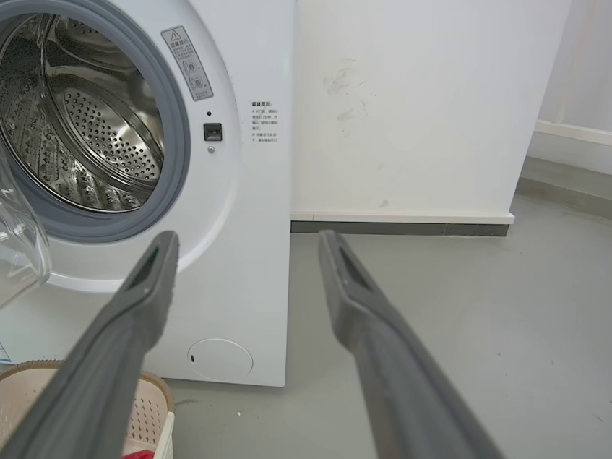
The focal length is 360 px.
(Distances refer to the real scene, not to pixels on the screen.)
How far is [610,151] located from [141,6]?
1.603 meters

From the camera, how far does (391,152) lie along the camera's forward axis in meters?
1.072

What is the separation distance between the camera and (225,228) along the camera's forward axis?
1.571 feet

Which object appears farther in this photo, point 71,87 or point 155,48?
point 71,87

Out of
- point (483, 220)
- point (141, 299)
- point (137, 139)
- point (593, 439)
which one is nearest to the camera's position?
point (141, 299)

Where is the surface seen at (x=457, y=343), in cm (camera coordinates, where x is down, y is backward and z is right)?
(24.2, -82.4, 31.5)

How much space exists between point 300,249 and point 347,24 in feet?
2.019

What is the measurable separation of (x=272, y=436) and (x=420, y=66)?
0.916 m

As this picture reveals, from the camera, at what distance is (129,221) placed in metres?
0.489

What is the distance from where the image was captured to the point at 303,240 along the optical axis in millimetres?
1148

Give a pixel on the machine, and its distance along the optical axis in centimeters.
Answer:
(254, 216), 47.2 centimeters

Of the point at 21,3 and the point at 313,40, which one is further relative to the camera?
the point at 313,40

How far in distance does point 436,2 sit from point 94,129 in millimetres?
879

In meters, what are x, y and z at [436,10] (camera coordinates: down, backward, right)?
(-0.528, -0.905, 0.309)

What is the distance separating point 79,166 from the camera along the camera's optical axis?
78.1 cm

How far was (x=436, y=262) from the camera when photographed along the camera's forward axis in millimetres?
1078

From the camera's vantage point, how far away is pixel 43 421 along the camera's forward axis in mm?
54

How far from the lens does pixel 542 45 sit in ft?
3.163
